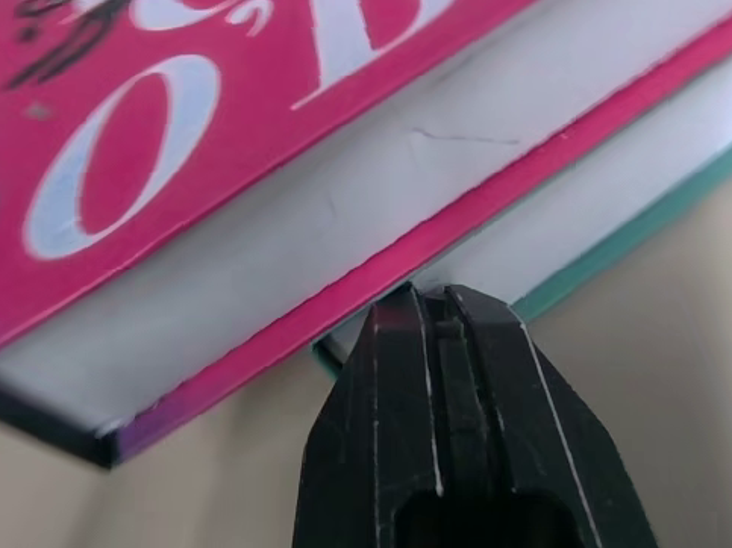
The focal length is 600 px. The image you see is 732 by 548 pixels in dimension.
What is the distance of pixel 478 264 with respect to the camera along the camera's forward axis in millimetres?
103

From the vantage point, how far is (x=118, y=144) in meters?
0.09

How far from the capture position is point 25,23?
13.0 centimetres

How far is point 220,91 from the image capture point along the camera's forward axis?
0.09 m

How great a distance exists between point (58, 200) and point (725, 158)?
12.1 cm

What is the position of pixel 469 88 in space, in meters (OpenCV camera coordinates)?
(0.014, -0.025, 0.080)

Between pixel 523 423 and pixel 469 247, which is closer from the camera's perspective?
pixel 523 423

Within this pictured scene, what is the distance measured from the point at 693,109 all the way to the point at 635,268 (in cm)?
3.1

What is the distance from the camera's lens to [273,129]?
0.263ft

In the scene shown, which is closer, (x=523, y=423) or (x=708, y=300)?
(x=523, y=423)

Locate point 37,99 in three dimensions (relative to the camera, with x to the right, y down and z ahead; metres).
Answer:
(-0.061, -0.033, 0.109)

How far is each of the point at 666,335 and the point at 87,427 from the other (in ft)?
0.33

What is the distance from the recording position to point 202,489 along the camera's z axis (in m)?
0.12

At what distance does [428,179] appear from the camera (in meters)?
0.09

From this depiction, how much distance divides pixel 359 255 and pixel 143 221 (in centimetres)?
3.1

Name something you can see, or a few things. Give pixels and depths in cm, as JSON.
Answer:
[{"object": "teal-green book", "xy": [681, 183], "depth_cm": 11.6}]

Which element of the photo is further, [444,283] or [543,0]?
[444,283]

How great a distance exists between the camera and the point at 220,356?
0.307ft
